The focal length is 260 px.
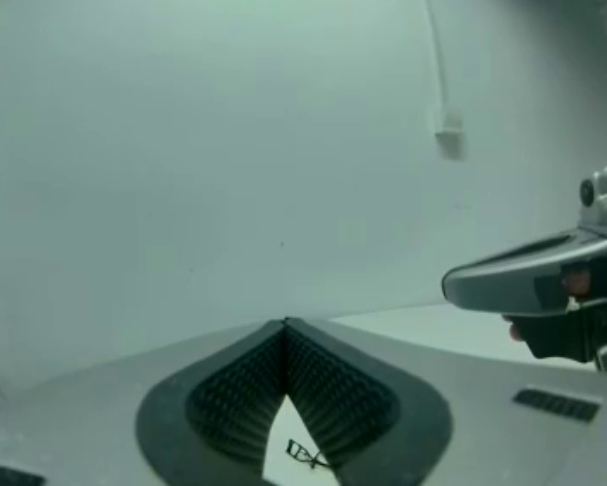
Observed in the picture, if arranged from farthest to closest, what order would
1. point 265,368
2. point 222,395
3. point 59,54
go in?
point 59,54
point 265,368
point 222,395

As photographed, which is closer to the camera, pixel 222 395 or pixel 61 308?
pixel 222 395

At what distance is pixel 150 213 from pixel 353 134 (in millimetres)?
602

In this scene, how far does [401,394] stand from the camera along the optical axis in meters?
0.062

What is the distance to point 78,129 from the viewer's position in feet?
1.745

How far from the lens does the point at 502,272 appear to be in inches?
5.06

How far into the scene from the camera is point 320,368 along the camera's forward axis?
0.090 metres

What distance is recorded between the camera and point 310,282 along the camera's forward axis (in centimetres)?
73.7

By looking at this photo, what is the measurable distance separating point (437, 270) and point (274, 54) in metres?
0.831

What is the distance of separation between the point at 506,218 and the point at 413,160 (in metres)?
0.462

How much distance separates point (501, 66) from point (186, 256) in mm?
1303

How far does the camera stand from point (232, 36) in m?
0.564

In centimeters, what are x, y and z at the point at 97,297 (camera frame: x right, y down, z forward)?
(-58.9, 18.4, 63.3)

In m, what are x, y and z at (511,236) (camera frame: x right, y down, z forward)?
(0.784, 0.004, 0.857)

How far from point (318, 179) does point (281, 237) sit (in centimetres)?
19.0

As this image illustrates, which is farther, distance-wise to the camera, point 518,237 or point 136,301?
point 518,237

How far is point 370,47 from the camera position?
0.640 m

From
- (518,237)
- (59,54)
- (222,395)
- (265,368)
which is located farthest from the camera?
(518,237)

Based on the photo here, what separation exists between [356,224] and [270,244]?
9.75 inches

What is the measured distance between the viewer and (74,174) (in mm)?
556

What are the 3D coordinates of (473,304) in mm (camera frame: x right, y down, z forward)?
(101, 40, 144)

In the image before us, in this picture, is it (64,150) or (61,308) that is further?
(61,308)

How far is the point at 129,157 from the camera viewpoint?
0.581 meters
